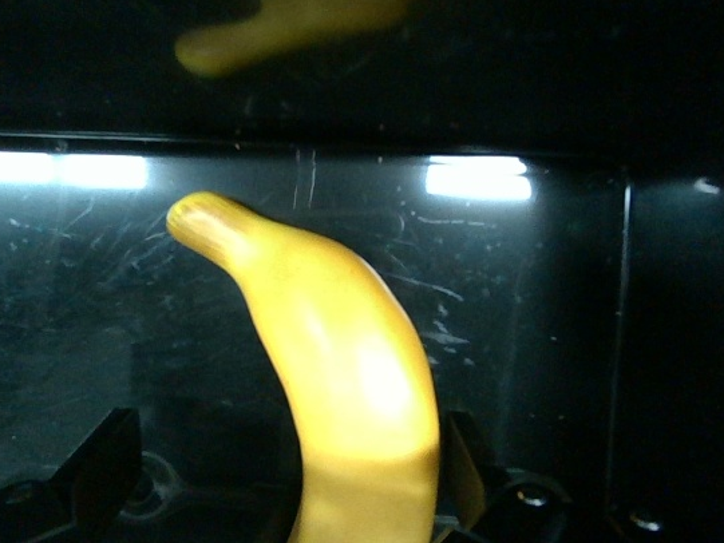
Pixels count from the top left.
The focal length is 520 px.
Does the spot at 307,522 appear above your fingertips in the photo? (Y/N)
N
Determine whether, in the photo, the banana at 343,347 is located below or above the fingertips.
above
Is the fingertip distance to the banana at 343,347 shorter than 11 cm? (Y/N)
Y
